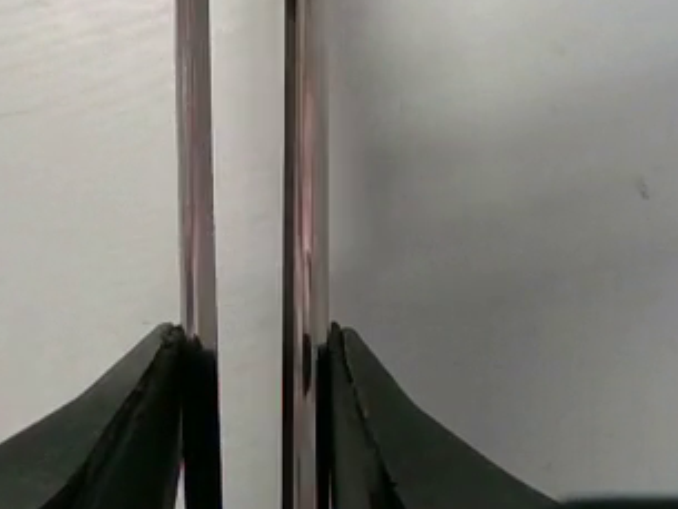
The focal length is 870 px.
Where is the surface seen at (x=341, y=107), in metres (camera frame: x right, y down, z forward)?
(0.000, -0.032, 0.189)

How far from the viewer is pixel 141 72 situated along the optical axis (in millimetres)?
189

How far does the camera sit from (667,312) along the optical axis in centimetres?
19.6

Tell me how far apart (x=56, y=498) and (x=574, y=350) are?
14.6 centimetres

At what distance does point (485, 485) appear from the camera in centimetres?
8.3

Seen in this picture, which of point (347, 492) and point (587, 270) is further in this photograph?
point (587, 270)

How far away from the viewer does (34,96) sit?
0.629 ft

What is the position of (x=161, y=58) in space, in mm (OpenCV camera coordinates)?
(-39, -43, 188)

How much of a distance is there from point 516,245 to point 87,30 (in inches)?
4.15

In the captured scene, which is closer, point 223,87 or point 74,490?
point 74,490

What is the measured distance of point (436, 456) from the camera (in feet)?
0.301

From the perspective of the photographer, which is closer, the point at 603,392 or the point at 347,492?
the point at 347,492

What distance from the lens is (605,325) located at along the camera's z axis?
0.198m

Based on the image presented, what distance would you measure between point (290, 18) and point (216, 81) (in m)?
0.021

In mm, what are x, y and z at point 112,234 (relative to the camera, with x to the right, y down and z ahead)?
(-52, -5, 199)

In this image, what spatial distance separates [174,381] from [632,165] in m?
0.111

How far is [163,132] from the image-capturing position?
0.192 metres

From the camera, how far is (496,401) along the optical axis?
0.204 metres

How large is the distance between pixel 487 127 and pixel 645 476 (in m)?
0.091

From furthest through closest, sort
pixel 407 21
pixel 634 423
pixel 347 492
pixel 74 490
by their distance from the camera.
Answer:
1. pixel 634 423
2. pixel 407 21
3. pixel 347 492
4. pixel 74 490

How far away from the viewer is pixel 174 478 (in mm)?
136

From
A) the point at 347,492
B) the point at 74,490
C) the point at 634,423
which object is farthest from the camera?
the point at 634,423
